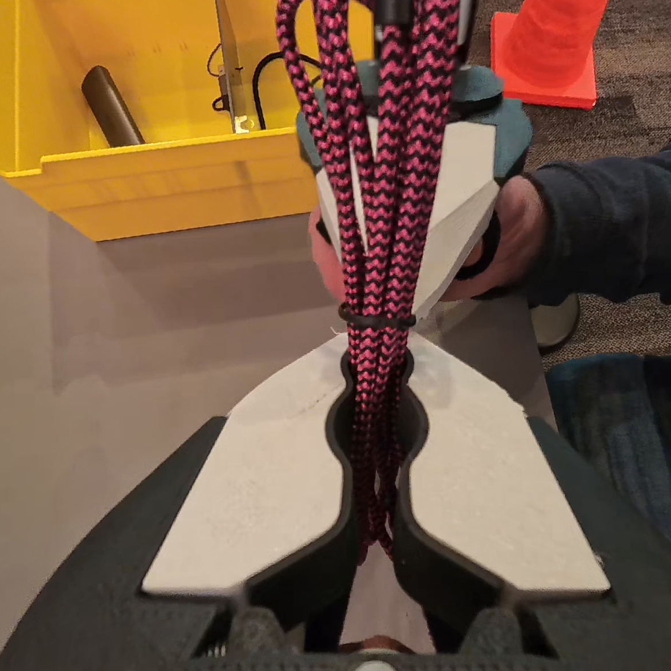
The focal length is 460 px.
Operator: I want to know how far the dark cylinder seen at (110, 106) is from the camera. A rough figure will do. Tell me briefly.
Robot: Approximately 16 inches.
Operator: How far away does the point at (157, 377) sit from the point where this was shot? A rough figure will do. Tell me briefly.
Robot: That's 14 inches.
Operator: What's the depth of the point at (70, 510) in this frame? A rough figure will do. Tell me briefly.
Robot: 13 inches or so.
